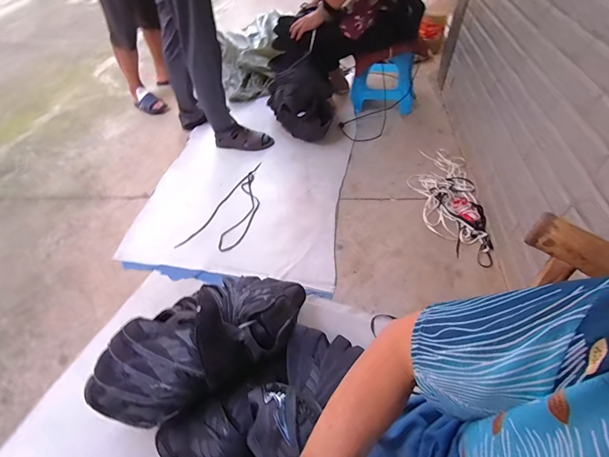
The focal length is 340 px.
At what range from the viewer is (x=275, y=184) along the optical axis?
140.8 cm

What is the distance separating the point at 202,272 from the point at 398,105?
50.55 inches

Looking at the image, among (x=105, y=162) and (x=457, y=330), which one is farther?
(x=105, y=162)

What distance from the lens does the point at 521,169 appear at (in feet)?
3.26

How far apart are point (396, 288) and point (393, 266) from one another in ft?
0.27

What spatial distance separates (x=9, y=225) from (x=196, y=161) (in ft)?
2.60

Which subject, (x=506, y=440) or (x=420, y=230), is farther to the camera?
(x=420, y=230)

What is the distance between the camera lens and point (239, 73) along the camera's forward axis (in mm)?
2089

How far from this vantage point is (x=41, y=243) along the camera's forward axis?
1.30 meters

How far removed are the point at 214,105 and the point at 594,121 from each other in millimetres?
1283

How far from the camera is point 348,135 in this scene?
5.371ft

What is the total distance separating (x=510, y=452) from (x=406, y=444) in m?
0.23

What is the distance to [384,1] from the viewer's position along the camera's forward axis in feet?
4.64

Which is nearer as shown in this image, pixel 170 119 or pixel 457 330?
pixel 457 330

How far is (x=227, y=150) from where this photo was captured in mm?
1545

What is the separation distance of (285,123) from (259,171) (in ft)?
1.14

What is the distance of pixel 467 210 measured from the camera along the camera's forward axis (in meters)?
1.23

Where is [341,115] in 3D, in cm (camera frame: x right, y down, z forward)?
(20.0, -62.0, 185.5)

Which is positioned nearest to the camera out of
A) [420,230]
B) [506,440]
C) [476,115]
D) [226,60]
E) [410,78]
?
[506,440]

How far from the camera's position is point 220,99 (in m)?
1.45

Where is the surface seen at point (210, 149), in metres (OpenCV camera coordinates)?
(-0.429, -0.362, 1.551)

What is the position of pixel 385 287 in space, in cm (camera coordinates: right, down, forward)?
(24.8, 18.2, 104.1)

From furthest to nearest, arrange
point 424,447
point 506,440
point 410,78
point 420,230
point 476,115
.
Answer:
point 410,78
point 476,115
point 420,230
point 424,447
point 506,440
